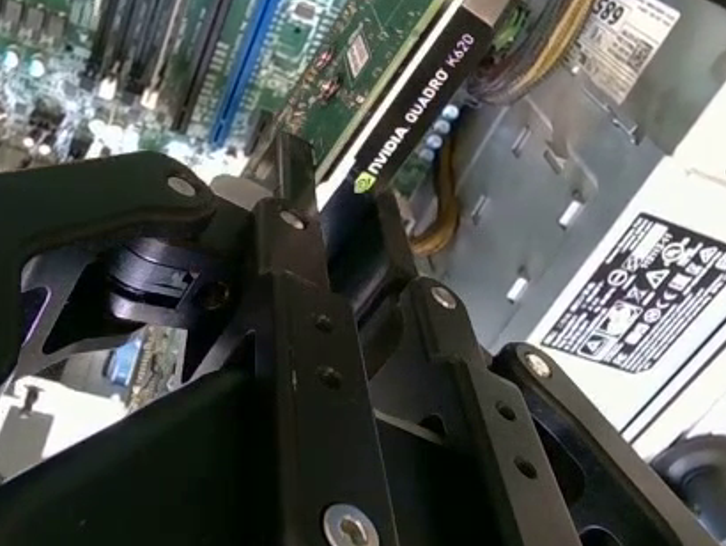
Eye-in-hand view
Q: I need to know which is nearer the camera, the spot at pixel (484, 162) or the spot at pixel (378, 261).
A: The spot at pixel (378, 261), it seems.
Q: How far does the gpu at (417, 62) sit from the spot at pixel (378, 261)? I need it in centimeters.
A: Roughly 3.8 cm in a straight line.
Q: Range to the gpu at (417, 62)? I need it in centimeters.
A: Roughly 13.0 cm.
